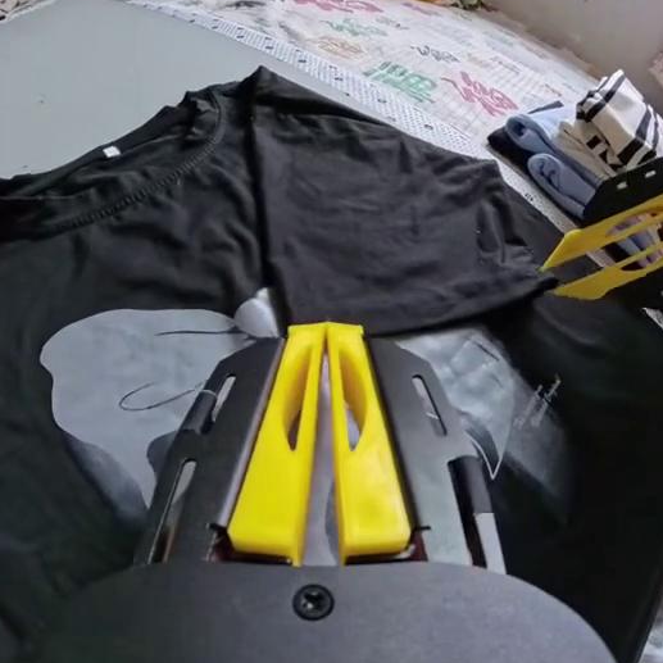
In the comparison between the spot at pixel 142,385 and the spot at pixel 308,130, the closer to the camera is the spot at pixel 142,385.
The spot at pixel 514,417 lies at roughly 325 mm from the camera.
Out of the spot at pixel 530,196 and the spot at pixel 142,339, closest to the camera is the spot at pixel 142,339.
